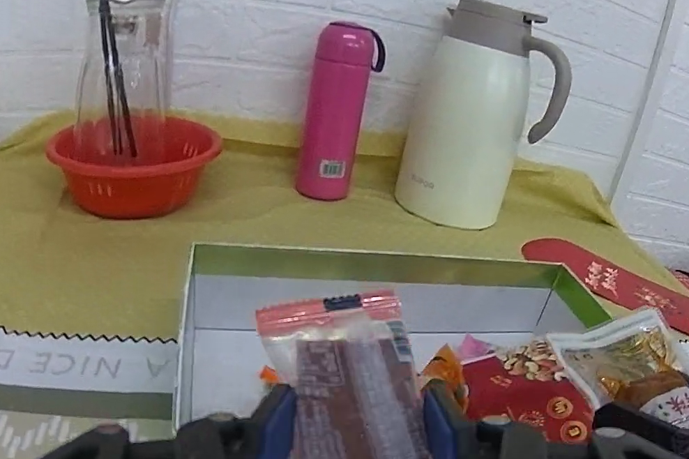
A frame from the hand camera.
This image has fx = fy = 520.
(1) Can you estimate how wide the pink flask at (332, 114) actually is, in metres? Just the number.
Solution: 0.063
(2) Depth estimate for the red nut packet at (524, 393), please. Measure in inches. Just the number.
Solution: 11.2
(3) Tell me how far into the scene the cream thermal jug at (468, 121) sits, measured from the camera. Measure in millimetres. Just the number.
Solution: 543
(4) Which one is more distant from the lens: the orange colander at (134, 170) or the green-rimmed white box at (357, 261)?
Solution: orange colander
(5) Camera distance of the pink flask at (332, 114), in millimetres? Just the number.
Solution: 545
